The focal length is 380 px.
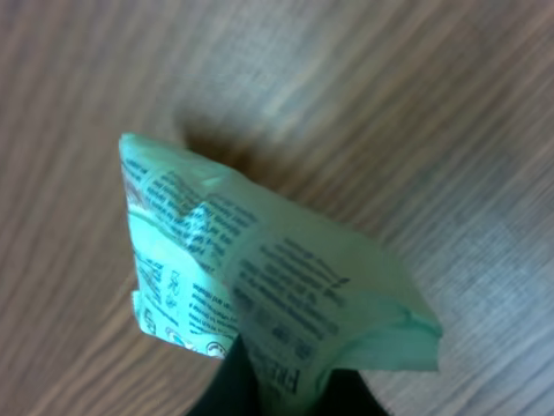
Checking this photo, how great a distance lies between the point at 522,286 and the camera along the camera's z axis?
0.531 feet

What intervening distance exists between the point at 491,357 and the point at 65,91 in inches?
9.17

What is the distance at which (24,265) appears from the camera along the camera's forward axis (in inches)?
7.89

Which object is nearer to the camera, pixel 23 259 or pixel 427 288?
pixel 427 288

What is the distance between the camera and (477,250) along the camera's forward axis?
0.527 ft

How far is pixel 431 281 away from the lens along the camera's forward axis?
16.8 cm

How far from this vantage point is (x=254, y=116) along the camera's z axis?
0.16 metres

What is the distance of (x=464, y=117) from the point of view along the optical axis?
0.481 ft

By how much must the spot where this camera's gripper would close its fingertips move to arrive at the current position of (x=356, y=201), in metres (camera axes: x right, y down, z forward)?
(0.029, -0.037, 0.069)

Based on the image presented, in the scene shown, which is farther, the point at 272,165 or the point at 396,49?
the point at 272,165

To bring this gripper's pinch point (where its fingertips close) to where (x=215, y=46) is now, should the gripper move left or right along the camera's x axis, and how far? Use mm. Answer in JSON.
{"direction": "left", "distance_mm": 31}

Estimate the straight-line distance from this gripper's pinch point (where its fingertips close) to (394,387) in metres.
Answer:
0.12

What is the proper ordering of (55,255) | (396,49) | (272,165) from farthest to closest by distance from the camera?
1. (55,255)
2. (272,165)
3. (396,49)

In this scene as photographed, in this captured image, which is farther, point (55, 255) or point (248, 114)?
point (55, 255)

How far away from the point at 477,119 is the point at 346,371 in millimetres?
123

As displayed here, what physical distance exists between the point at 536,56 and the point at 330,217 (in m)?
0.10

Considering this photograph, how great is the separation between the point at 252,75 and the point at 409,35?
0.06 meters

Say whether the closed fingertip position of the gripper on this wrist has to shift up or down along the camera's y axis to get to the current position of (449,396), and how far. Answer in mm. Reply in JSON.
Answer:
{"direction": "down", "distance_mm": 61}

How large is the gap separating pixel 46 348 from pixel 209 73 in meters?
0.18

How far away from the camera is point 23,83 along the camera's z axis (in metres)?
0.17

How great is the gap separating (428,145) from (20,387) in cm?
25.9

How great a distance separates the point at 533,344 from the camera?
16.9cm

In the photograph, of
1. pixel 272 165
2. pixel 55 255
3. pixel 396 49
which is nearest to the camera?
pixel 396 49

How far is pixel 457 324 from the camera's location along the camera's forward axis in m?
0.17

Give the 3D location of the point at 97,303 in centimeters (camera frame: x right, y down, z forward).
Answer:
(-9.3, 5.0, 20.0)

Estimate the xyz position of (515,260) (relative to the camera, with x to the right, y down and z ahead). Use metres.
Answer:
(0.106, 0.023, 0.159)

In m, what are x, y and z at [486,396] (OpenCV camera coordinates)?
(0.105, 0.095, 0.180)
